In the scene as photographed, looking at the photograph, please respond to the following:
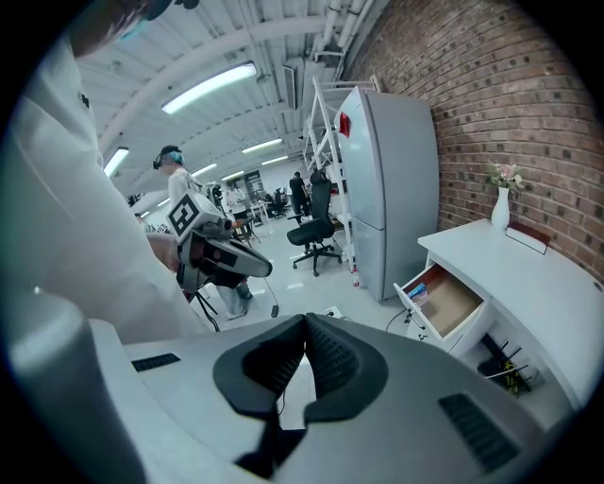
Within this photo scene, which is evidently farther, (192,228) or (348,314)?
(348,314)

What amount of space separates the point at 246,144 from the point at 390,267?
15.755ft

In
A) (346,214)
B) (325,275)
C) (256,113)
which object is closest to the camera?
(346,214)

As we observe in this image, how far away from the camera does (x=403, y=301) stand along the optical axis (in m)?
0.562

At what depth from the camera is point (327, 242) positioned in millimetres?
2469

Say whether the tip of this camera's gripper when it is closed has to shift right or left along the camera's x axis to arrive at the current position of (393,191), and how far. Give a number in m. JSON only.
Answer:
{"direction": "right", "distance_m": 0.582}

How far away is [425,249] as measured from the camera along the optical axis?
991mm

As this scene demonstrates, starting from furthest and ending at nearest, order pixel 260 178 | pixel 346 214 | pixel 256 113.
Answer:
pixel 260 178 > pixel 256 113 > pixel 346 214

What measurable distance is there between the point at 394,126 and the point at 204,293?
9.161 ft

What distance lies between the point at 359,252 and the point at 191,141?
4.145 metres

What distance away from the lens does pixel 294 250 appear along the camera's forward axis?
2.621 meters

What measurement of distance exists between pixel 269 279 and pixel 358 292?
1.212 metres

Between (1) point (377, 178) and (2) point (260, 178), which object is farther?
(2) point (260, 178)

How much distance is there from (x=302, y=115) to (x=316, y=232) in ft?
10.846

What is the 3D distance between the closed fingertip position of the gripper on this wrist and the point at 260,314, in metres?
1.575

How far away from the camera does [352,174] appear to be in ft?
3.504

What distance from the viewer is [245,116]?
234.9 cm

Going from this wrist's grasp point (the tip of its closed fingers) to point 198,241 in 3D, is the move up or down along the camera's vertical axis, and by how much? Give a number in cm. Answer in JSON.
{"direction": "up", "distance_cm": 5.3}

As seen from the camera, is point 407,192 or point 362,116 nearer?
point 362,116

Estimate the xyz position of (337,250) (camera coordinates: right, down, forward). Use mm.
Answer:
(539, 133, 2233)

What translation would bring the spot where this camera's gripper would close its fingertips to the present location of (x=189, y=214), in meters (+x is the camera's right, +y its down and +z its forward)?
(-0.167, -0.095, 0.075)

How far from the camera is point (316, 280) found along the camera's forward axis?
1717mm

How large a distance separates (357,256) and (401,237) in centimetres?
59.9

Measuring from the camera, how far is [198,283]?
0.672 ft

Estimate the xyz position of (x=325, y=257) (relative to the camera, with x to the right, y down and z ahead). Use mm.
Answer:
(327, 241, 2135)

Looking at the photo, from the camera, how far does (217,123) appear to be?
2.218 metres

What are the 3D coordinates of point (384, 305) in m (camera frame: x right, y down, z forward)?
(0.734, 0.581, 1.129)
